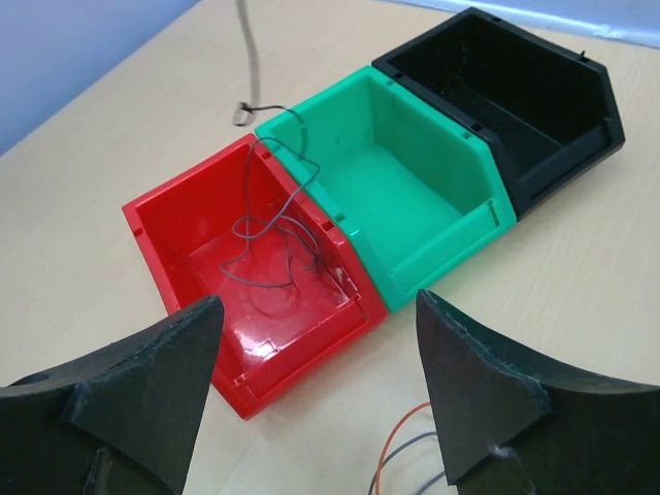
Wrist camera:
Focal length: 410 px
how far do the fingers have to go forward to get to the black plastic bin at x=534, y=98
Tell me briefly.
Answer: Approx. 255 mm.
how far do the fingers have to go forward to get to the green plastic bin at x=408, y=183
Tell me briefly.
Answer: Approx. 205 mm.
Is the black plastic bin at x=534, y=98 right of the gripper or left of it? Tell me briefly.
Answer: I'd say right.
Sideways, where's the green plastic bin at x=408, y=183 compared to the fingertips? Tell me briefly.
Answer: From here, 76 mm right.
